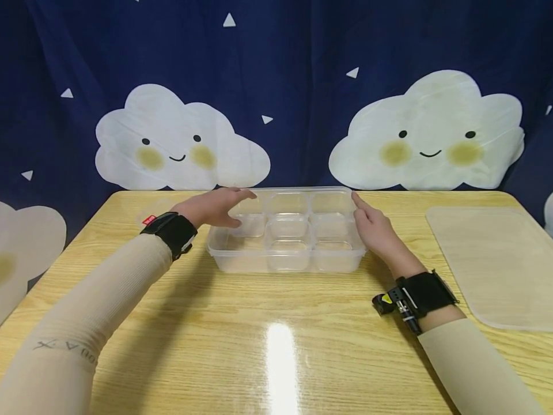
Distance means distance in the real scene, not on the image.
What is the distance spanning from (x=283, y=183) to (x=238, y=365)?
44.3cm

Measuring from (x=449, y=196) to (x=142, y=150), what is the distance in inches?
29.48

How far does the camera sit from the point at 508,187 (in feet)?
2.164

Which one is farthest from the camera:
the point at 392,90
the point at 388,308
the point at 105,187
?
the point at 105,187

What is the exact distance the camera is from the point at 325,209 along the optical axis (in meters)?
0.631

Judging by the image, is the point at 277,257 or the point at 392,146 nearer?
the point at 277,257

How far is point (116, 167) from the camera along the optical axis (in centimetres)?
70.8

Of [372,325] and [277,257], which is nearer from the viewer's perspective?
[372,325]

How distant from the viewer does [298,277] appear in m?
0.509

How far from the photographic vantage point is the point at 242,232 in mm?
596

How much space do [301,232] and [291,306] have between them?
0.557 feet

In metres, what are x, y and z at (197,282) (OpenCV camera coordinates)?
(-0.148, 0.157, 0.511)

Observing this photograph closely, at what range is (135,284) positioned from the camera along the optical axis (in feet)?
1.027

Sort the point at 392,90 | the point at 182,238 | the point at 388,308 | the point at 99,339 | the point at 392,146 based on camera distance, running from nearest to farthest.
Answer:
the point at 99,339, the point at 182,238, the point at 388,308, the point at 392,90, the point at 392,146

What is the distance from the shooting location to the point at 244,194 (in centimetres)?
51.4

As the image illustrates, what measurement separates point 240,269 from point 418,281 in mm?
299

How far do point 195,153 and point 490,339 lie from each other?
67.7 centimetres

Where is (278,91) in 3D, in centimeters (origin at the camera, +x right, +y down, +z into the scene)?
(0.3, -25.8, 55.2)

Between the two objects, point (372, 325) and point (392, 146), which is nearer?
point (372, 325)

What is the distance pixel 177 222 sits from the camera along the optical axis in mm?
386

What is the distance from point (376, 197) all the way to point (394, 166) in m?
0.092

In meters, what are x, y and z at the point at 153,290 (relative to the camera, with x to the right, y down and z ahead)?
(-0.229, 0.172, 0.504)

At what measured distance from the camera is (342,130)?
2.032ft
